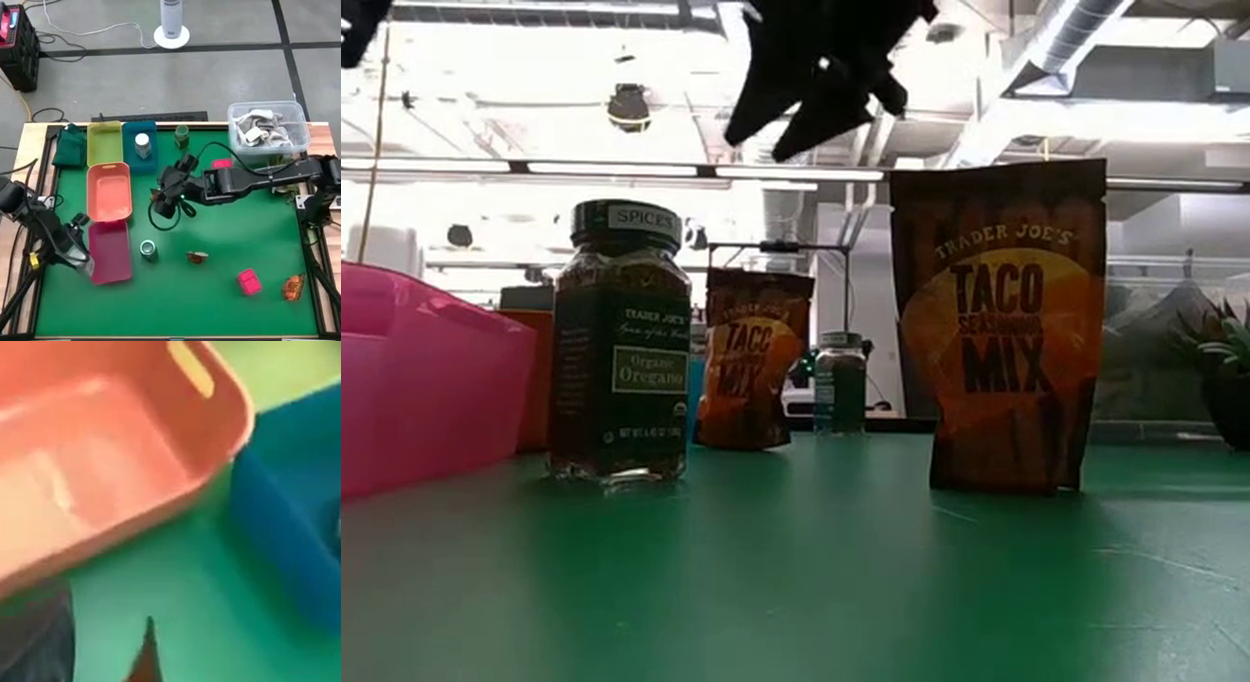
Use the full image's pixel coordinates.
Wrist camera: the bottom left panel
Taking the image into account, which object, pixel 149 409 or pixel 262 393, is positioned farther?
pixel 262 393

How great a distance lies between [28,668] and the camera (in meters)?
0.079

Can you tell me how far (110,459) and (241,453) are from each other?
0.300ft

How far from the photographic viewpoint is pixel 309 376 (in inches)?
17.67

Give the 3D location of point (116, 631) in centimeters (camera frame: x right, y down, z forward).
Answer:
(-2.9, 6.5, 32.1)

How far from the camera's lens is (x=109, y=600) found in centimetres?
32.9

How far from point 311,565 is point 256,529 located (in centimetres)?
4.7

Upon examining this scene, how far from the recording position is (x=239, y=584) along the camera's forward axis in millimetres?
349

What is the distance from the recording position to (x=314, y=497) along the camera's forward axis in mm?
391

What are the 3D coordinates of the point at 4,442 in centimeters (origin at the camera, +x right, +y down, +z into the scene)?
(-10.2, -4.2, 36.7)

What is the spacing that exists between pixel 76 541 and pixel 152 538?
3.01 inches

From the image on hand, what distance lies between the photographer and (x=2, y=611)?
0.315m

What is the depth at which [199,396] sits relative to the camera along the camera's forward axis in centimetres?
34.7

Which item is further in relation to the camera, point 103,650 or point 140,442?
point 140,442

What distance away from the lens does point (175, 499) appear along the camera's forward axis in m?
0.312

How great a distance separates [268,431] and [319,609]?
107mm

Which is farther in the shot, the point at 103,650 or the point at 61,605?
the point at 103,650
